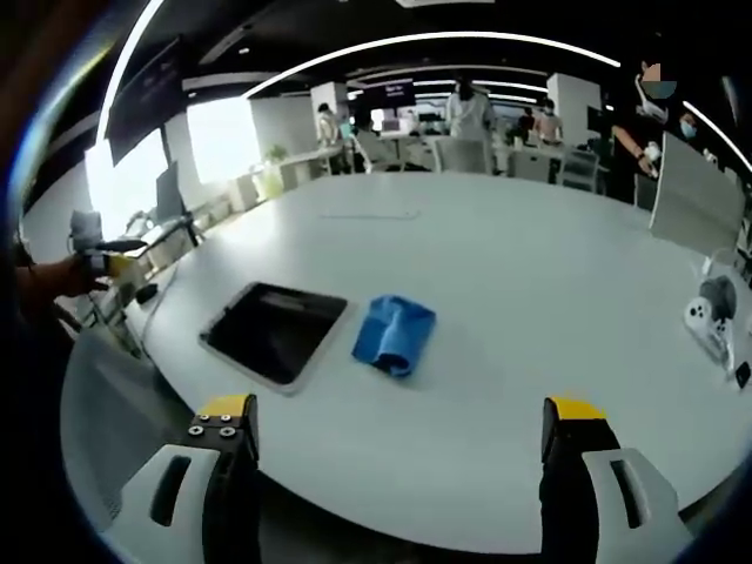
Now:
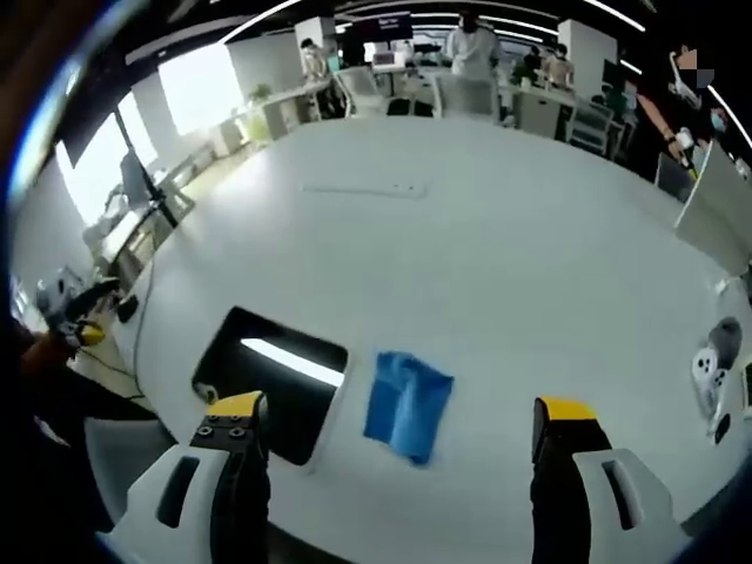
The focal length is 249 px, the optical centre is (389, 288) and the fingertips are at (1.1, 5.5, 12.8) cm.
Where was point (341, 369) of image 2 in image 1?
[338, 313]
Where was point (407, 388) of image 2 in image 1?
[393, 316]
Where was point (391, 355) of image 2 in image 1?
[382, 299]
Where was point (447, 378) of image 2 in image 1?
[429, 312]
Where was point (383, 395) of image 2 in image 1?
[373, 328]
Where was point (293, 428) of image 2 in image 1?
[286, 356]
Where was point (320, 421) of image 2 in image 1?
[312, 349]
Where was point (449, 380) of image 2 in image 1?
[432, 314]
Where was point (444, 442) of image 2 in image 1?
[428, 364]
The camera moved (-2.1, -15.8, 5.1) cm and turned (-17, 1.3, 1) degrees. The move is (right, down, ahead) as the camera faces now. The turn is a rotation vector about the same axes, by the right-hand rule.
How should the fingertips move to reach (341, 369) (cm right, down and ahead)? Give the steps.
Same point in image 1: (338, 313)
Lens distortion: small
Without the rotation = (338, 313) rotated by (17, -1.3, -1) degrees = (331, 239)
Parallax in y = 239 - 369 = -130 px
Pixels from centre = 239 - 288 = -49 px
Depth = (focal length * move down - pixels from centre * move ahead) / parallax = (249 * (-15.8) - (-49) * 5.1) / (-130) = (-3934.2 - (-249.9)) / (-130) = -3684.3 / (-130) = 28.3 cm
Right of the camera ≈ -5.7 cm
Down from the camera ≈ 9.8 cm
Offset = (right, down, depth) - fingertips = (-5.7, 9.8, 28.3) - (1.1, 5.5, 12.8) = (-6.8, 4.3, 15.5) cm
Between the fingers? no
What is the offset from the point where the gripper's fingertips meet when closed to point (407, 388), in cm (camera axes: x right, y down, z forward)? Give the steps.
Same point in image 1: (393, 316)
Lens distortion: small
Without the rotation = (393, 316) rotated by (17, -1.3, -1) degrees = (387, 241)
Parallax in y = 241 - 388 = -147 px
Pixels from centre = 241 - 288 = -47 px
Depth = (focal length * move down - pixels from centre * move ahead) / parallax = (249 * (-15.8) - (-47) * 5.1) / (-147) = (-3934.2 - (-239.7)) / (-147) = -3694.5 / (-147) = 25.1 cm
Right of the camera ≈ 1.9 cm
Down from the camera ≈ 10.8 cm
Offset = (right, down, depth) - fingertips = (1.9, 10.8, 25.1) - (1.1, 5.5, 12.8) = (0.8, 5.3, 12.3) cm
Between the fingers? no
